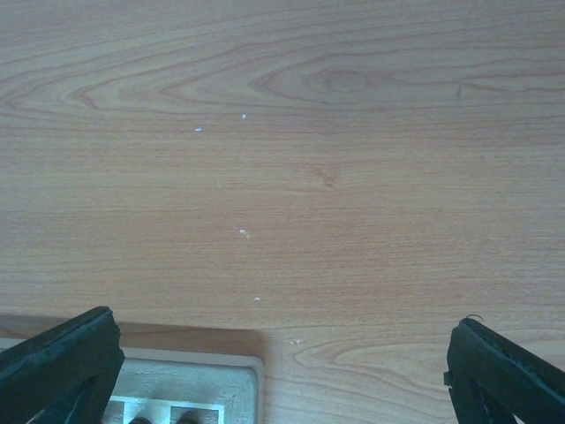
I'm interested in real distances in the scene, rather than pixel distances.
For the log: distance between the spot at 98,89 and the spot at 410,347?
29.6 cm
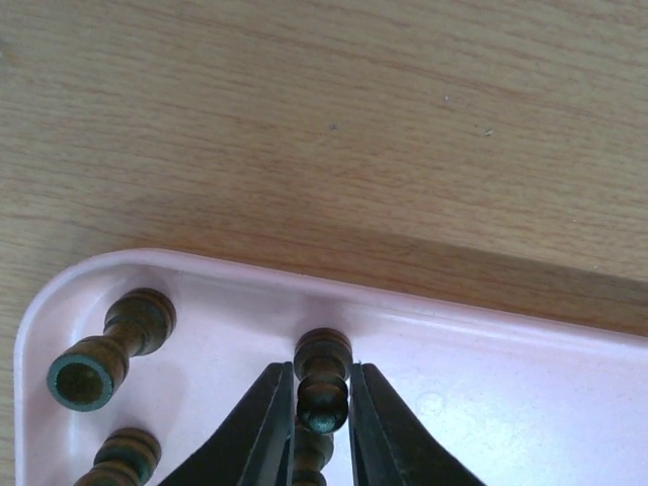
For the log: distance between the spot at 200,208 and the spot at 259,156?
2.0 cm
